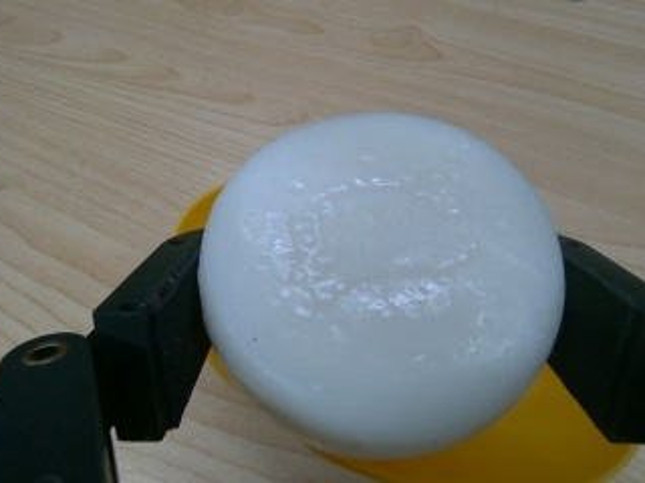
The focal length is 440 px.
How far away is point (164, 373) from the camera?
70 mm

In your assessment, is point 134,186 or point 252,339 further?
point 134,186

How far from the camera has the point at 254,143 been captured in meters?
0.21

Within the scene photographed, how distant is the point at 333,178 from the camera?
7.8cm

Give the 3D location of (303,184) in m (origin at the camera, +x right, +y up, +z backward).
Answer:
(-0.003, 0.010, -0.078)

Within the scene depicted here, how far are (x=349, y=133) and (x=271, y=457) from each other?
118 mm

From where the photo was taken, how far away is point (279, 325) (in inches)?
2.74

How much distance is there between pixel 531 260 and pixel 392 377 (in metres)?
0.03

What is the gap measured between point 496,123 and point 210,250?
0.562 ft

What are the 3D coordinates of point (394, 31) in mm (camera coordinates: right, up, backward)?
(39, 115, -237)

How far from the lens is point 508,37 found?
0.746 feet

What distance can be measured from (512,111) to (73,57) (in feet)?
0.80

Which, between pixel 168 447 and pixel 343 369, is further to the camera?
pixel 168 447

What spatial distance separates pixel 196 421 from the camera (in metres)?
0.16

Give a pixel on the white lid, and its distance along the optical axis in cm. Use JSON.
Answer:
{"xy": [379, 280], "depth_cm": 7.0}

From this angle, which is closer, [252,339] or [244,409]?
[252,339]

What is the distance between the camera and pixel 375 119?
8.6 cm

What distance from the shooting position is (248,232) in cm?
7.6

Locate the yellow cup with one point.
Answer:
(549, 447)
